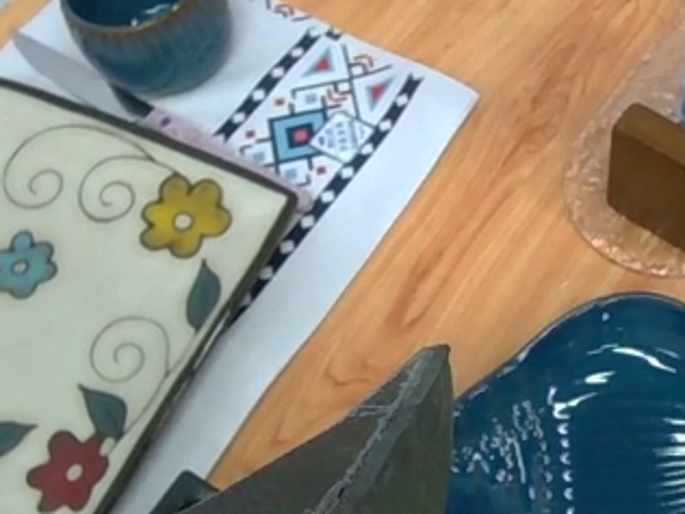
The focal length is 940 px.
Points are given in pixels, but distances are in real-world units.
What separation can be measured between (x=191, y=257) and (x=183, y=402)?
0.253ft

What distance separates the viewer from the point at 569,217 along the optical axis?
1.660 ft

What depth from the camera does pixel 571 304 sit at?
0.483 m

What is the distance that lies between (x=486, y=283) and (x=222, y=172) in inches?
6.13

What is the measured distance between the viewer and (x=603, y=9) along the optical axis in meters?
0.565

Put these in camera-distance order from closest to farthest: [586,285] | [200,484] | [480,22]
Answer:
[200,484] < [586,285] < [480,22]

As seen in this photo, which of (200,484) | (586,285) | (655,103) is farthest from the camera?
(655,103)

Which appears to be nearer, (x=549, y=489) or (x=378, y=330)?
(x=549, y=489)

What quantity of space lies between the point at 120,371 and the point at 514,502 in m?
0.210

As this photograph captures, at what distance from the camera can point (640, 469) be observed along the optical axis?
16.50 inches

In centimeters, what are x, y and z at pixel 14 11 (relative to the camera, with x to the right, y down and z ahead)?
(-20.0, -15.5, 66.0)

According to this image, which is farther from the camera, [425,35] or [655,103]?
[425,35]

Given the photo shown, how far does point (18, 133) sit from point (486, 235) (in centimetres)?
27.0

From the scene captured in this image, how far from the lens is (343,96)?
1.876 feet

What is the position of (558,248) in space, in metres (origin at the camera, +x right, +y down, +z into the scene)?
(0.117, -0.005, 0.499)

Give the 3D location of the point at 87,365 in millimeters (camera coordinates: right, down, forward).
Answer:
(-122, 54, 515)

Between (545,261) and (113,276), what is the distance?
226 mm

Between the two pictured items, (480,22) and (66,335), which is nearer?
(66,335)

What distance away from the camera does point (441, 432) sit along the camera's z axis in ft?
0.431

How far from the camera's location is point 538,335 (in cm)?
44.9

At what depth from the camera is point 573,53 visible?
55.5 centimetres

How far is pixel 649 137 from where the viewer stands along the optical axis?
423 mm

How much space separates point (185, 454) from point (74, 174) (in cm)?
17.5
